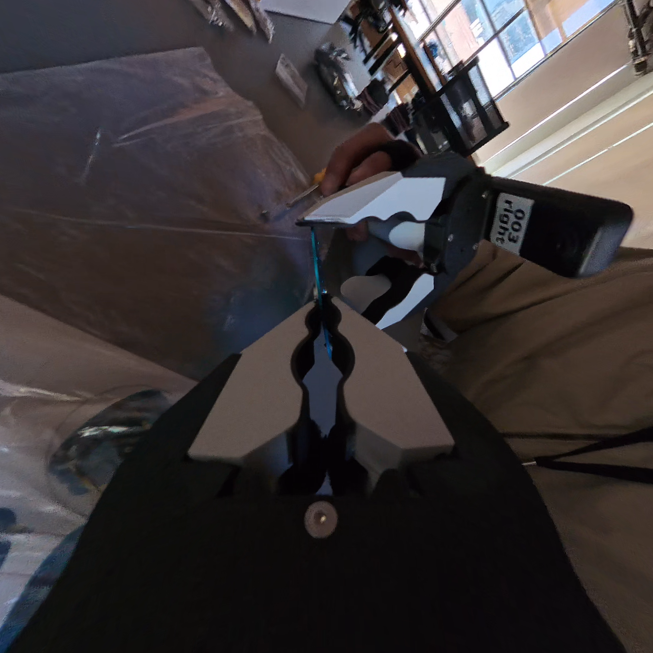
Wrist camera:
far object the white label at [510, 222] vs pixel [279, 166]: Pixel [279, 166].
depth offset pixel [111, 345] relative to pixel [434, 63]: -280 cm.
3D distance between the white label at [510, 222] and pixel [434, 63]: 396 cm.
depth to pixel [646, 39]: 373 cm.
